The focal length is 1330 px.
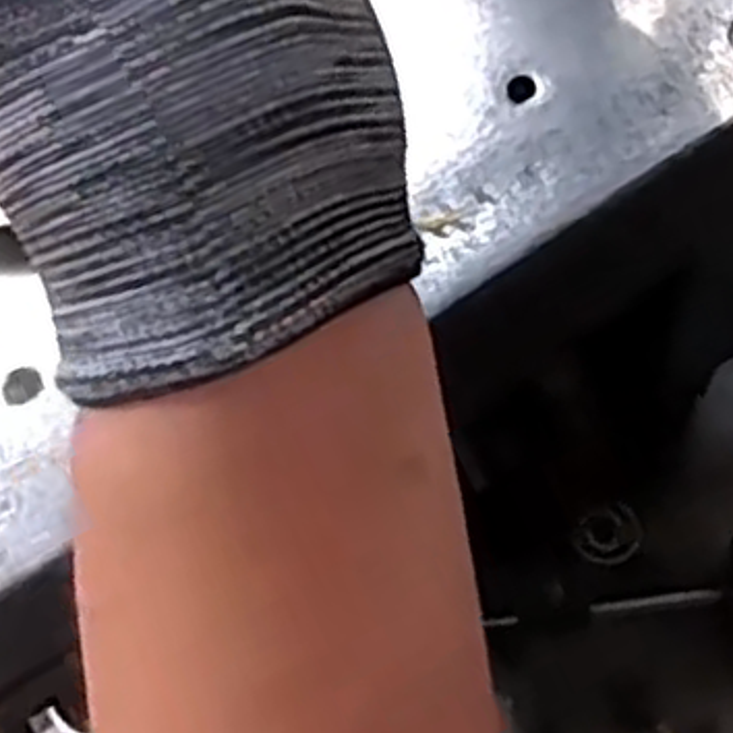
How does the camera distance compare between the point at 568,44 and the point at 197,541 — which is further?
the point at 568,44

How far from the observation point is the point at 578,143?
526mm

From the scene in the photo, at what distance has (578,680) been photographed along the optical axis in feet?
2.861

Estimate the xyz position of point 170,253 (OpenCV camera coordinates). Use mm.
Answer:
(-28, -17, 196)

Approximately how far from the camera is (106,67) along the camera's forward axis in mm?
184

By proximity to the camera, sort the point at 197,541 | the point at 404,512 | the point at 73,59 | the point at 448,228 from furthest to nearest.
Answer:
the point at 448,228 > the point at 404,512 > the point at 197,541 > the point at 73,59

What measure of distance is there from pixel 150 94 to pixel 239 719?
4.15 inches

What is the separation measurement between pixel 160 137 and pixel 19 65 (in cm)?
2.2

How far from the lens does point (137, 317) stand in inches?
7.95

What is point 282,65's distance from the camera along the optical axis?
195 millimetres

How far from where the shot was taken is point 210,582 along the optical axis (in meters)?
0.220

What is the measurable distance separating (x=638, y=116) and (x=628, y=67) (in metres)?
0.026

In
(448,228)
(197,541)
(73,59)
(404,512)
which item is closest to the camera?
(73,59)

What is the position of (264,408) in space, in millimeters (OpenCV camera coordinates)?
(-16, 7, 216)

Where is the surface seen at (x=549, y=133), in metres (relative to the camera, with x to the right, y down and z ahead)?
(0.074, -0.094, 0.528)

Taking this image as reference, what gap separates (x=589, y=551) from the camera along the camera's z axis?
2.964ft

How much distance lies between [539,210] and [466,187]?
0.100 feet

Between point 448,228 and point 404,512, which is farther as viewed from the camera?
point 448,228

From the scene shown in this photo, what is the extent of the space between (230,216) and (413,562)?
0.079 metres

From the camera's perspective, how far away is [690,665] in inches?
35.06

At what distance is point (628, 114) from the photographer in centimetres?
53.3

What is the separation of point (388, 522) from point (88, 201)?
0.261ft

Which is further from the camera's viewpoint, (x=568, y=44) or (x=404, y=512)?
(x=568, y=44)
